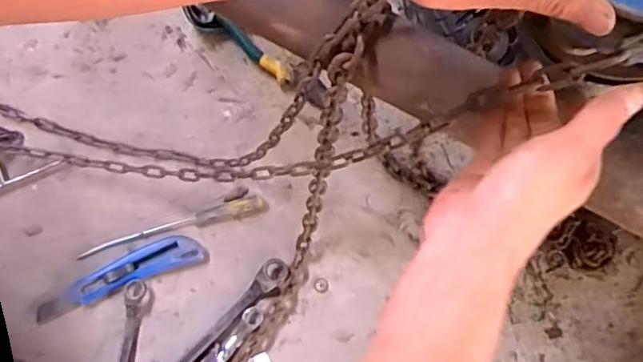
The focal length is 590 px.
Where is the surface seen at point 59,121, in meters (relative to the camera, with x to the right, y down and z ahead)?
(-0.335, -0.076, 0.750)

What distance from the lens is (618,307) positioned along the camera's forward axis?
0.73 m

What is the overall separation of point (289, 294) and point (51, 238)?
0.977ft

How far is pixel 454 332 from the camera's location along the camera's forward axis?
29.4 centimetres

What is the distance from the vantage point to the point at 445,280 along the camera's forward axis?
30.3 cm

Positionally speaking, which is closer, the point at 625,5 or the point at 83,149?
the point at 625,5

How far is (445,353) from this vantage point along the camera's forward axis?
0.29 metres

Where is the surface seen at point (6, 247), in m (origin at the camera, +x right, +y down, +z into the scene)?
(-0.379, 0.080, 0.706)

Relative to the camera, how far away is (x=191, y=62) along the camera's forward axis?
0.78 metres

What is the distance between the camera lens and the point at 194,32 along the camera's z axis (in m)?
0.79

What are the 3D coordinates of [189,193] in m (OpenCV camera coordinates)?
(-0.167, 0.016, 0.738)

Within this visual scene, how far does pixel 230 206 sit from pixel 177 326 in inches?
6.09

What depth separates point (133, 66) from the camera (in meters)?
0.78

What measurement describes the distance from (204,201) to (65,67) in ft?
0.86

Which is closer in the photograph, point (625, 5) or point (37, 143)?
point (625, 5)

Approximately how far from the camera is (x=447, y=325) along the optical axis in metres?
0.29

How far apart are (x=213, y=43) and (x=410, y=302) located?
571 millimetres

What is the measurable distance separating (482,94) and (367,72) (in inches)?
3.44

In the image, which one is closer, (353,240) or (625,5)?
(625,5)

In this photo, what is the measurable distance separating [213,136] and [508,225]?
52.1cm

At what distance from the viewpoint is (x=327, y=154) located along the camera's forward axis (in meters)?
0.55

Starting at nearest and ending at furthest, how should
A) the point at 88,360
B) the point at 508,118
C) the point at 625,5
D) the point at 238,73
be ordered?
the point at 625,5, the point at 508,118, the point at 88,360, the point at 238,73

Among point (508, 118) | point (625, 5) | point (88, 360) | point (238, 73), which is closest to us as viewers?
point (625, 5)
